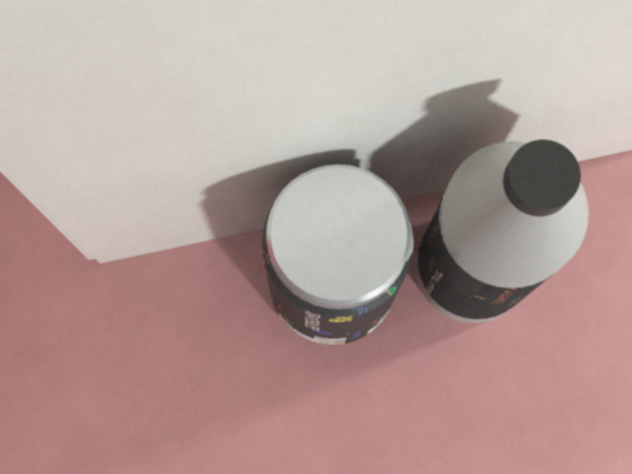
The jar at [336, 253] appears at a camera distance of 19.2 inches.
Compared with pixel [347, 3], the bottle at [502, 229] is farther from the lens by 4.4 inches.
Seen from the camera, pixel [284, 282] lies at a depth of 19.3 inches.
